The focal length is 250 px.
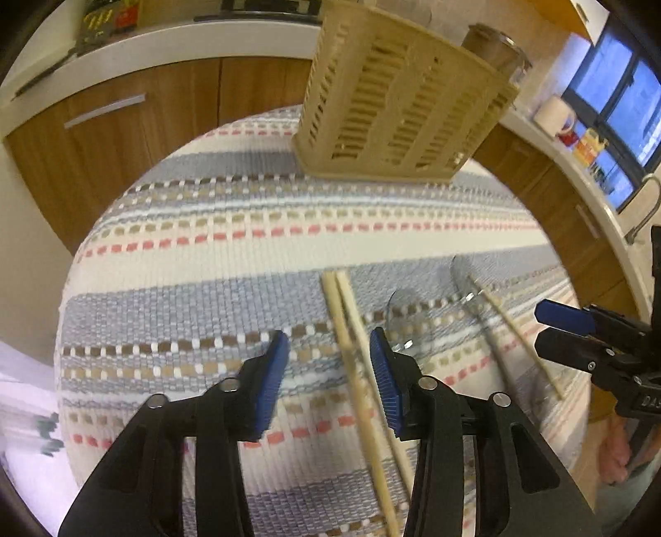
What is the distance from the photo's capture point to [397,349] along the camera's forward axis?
0.150 meters

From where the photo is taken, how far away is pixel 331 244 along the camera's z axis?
175mm

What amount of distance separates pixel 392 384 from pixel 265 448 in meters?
0.079

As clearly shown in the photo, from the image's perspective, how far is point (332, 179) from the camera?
20.7 cm

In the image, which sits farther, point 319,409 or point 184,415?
point 319,409

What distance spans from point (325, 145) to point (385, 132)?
0.048 metres

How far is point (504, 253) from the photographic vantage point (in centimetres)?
23.3

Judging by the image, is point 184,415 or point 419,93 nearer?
point 184,415

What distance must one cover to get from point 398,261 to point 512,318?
13.1cm

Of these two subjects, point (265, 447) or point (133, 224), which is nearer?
point (265, 447)

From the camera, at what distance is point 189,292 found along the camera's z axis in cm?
13.4

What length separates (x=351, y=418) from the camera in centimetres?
12.4

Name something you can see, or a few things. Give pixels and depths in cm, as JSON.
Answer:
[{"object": "slotted caddy", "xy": [396, 103], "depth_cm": 14.9}, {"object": "striped mat", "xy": [186, 256], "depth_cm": 14.3}]

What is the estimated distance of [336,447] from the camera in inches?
4.49

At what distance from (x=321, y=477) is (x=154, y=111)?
16.84 inches

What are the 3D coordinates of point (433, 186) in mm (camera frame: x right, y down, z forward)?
(111, -94, 246)

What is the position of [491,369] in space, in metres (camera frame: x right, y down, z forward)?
(0.127, 0.075, 0.161)

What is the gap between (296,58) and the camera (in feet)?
0.812
